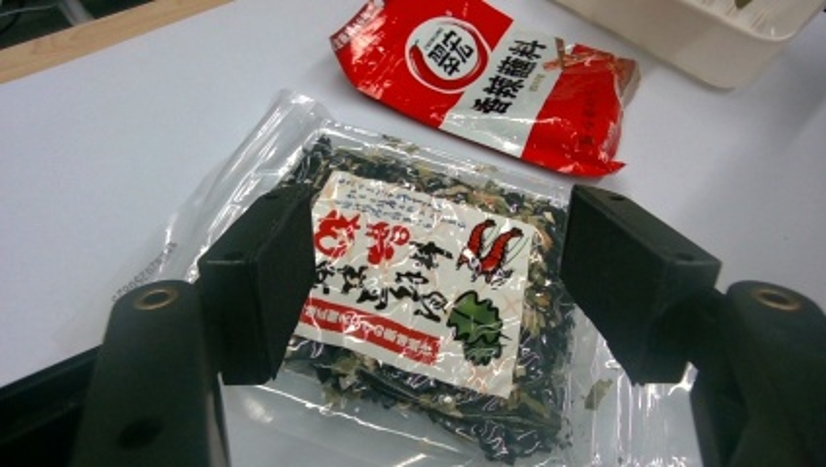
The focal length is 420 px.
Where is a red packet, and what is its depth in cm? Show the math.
Pixel: (523, 92)
Endpoints: (349, 23), (620, 124)
Span in pixels = √((620 − 349)² + (124 − 23)²) = 289 px
Real span ≈ 20.4 cm
Depth = focal length × real span / span in pixels = 420 × 20.4 / 289 = 29.6 cm
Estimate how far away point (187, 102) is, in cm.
28.7
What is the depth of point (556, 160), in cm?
27.2
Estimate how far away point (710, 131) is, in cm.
31.4
